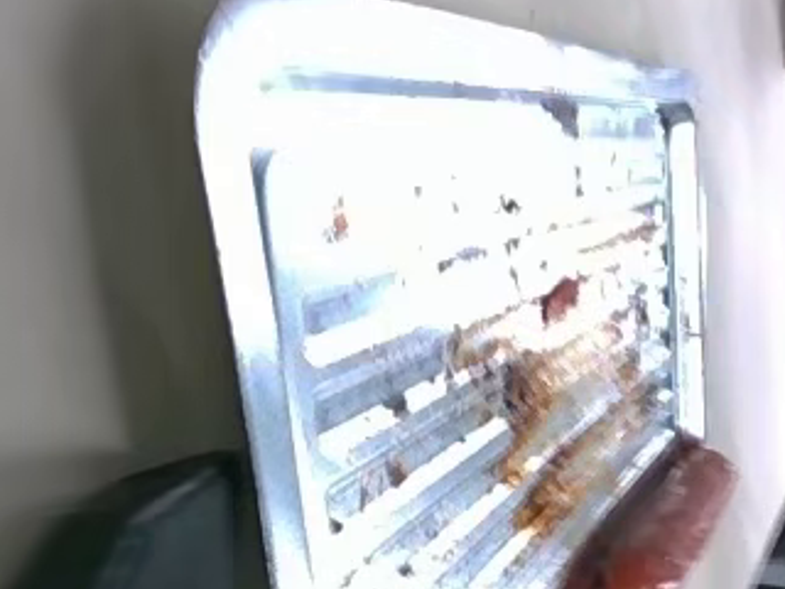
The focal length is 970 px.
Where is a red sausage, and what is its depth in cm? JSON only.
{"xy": [661, 543], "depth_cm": 21.6}
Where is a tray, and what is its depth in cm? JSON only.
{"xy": [455, 204], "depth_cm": 13.9}
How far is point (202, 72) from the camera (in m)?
0.09
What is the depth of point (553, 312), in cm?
18.2
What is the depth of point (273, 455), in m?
0.10
